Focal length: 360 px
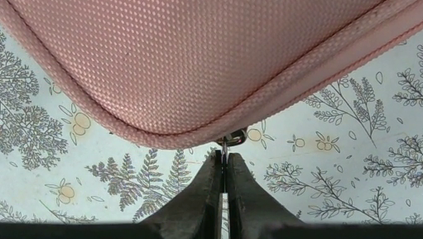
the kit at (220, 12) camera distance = 10 centimeters
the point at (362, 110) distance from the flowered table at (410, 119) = 3 centimeters
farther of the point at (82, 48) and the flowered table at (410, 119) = The flowered table at (410, 119)
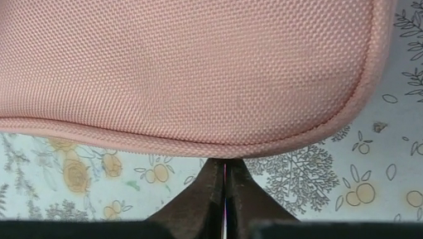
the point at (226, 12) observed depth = 12 centimeters
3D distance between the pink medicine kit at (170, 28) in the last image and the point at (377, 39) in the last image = 7 centimeters
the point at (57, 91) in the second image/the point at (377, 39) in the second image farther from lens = The point at (57, 91) in the second image
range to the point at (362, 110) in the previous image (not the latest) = 20 centimeters
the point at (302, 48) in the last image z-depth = 11 centimeters
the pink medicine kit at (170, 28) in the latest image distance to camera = 13 centimeters
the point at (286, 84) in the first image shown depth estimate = 11 centimeters
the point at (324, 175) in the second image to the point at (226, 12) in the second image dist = 12 centimeters
